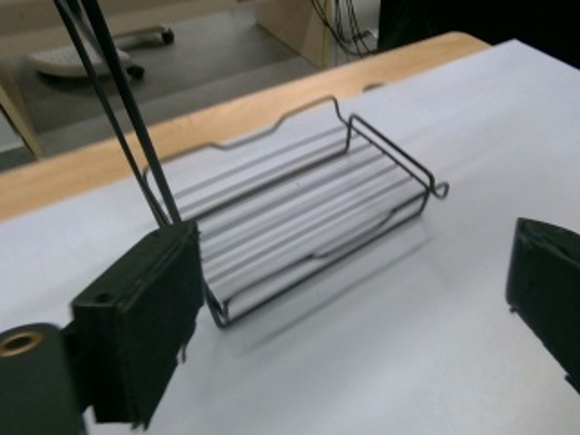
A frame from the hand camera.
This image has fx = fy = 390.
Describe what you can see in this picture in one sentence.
A dark wire rack with thin parallel bars sits on a white-covered table with a wooden edge, with black gripper jaws in the foreground and a grey floor behind.
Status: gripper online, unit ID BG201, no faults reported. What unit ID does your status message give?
The unit ID given is BG201.
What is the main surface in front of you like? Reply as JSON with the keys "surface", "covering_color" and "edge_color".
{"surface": "table", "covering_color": "white", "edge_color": "light brown"}
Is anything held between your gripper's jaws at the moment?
No, nothing is held between my jaws, which are open.
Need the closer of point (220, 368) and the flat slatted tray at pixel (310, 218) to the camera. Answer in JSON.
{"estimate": "point (220, 368)"}
